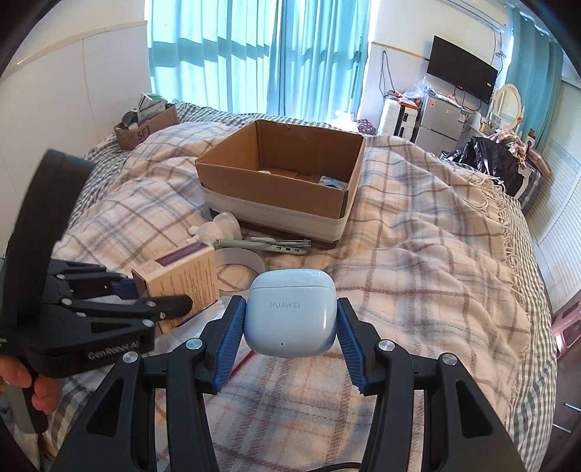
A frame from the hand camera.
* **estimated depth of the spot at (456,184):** 34 centimetres.
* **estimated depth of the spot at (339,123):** 155 centimetres.
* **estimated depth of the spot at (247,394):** 13 centimetres.
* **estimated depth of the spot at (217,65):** 107 centimetres.
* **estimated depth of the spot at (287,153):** 43 centimetres.
